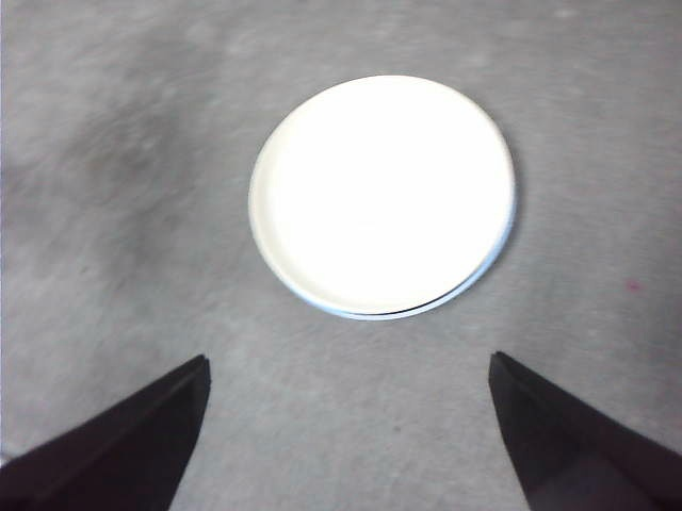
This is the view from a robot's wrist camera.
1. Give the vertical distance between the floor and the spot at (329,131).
Its height is 1.5 cm.
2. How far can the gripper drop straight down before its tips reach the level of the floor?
The tips are 23.3 cm up.
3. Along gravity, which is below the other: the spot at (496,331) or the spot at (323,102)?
The spot at (496,331) is lower.
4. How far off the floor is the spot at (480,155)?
It's 1.5 cm up.
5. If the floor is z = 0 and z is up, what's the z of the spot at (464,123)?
It's 2.1 cm up.
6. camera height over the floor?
It's 35.5 cm up.
